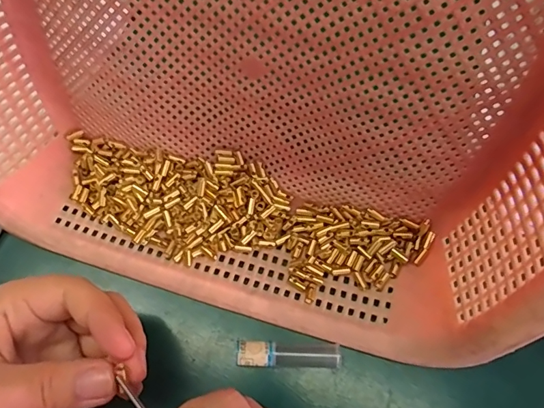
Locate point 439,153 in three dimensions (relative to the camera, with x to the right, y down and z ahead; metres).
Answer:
(0.078, -0.024, 0.213)

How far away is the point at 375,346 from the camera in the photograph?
0.237m

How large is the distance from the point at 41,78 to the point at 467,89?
0.220 meters

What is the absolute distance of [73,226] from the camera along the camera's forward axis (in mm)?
257

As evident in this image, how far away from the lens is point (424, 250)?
0.251m

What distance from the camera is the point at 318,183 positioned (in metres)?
0.252

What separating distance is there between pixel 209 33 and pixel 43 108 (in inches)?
4.73

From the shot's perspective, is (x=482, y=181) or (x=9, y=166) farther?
(x=9, y=166)

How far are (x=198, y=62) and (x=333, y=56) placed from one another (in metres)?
0.068

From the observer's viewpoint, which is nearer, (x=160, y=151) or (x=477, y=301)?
(x=477, y=301)

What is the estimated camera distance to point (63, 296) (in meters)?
0.178

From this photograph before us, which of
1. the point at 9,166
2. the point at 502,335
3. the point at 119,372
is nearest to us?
the point at 119,372

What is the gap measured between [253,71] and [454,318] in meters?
0.155

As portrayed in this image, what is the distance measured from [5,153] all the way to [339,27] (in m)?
0.192

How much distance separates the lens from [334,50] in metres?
0.194

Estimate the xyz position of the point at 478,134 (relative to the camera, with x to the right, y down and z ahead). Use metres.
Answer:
(0.091, -0.031, 0.203)

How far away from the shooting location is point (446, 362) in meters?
0.224

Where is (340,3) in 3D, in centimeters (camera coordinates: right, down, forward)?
(2.7, -8.1, 17.9)

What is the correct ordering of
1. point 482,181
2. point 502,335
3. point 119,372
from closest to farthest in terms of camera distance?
point 119,372 < point 502,335 < point 482,181

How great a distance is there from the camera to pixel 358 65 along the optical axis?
0.193m

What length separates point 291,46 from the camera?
0.200 meters

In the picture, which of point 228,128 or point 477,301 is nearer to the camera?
point 477,301

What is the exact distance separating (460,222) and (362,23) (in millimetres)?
118
